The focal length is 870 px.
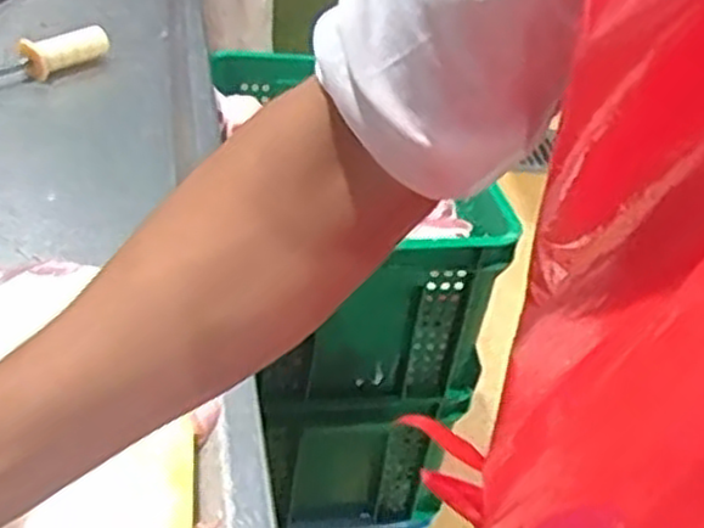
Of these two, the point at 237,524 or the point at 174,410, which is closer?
the point at 174,410

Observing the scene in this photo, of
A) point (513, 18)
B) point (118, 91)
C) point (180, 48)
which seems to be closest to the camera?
point (513, 18)

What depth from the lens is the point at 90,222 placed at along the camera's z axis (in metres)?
0.819

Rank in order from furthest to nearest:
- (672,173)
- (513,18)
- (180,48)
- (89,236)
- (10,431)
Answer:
(180,48), (89,236), (10,431), (513,18), (672,173)

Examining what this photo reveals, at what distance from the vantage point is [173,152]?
0.939m

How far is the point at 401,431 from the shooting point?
1199 mm

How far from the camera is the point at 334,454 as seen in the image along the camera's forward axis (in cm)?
128.2

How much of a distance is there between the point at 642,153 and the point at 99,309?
0.693ft

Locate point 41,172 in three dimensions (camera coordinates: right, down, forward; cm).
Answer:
(-31.3, -9.3, 87.6)

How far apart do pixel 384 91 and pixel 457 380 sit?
2.837 ft

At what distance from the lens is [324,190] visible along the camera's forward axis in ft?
1.154

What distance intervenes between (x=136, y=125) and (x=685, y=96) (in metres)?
0.832

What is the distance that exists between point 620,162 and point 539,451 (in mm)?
91

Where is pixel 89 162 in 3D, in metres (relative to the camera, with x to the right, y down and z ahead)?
(-0.275, -0.106, 0.910)

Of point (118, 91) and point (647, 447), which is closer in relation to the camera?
point (647, 447)

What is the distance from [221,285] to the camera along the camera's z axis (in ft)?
1.123

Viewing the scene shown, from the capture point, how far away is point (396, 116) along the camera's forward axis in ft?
1.065

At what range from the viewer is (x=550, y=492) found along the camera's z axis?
252 millimetres

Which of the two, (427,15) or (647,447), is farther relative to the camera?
(427,15)

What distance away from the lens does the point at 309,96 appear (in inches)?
14.18

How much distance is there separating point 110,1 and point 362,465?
2.658ft

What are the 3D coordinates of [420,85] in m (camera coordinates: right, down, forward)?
(0.025, -0.065, 0.319)

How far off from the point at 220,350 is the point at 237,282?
0.029 metres
